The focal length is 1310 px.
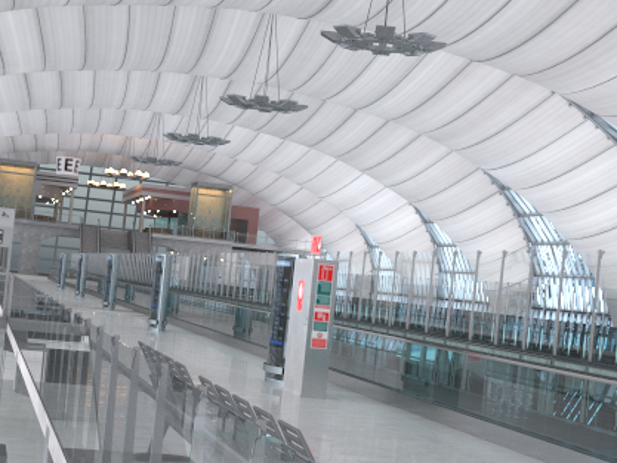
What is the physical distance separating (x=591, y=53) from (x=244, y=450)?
1885 inches

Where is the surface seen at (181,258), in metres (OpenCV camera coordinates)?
(-4.57, 0.97, 47.27)

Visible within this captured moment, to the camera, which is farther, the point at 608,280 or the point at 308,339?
the point at 308,339

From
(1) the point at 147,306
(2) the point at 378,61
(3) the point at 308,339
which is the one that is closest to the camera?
(3) the point at 308,339

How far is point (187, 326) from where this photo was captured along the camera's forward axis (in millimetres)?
34078

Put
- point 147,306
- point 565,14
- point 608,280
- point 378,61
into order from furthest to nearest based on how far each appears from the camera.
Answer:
point 378,61
point 565,14
point 147,306
point 608,280

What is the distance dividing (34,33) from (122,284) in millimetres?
16140

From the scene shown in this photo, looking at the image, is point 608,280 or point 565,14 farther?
point 565,14

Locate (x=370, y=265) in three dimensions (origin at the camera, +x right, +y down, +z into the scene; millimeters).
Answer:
(1155, 636, 24323)

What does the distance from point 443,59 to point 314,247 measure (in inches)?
1871

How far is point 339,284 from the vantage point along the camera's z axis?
26.3 meters

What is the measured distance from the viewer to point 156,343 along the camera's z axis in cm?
2626

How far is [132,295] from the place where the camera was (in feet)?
156

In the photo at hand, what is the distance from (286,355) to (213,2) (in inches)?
1332

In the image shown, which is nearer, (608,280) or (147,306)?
(608,280)

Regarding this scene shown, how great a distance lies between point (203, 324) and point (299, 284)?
14.9 m

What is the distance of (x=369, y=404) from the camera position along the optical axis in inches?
665

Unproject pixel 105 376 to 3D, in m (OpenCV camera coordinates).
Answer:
(-1.17, 0.84, 7.57)

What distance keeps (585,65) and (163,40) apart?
2194 centimetres

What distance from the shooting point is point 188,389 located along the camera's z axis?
186 inches

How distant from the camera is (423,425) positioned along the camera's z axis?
14857 mm

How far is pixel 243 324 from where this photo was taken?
27.6m

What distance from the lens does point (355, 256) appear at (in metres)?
25.4
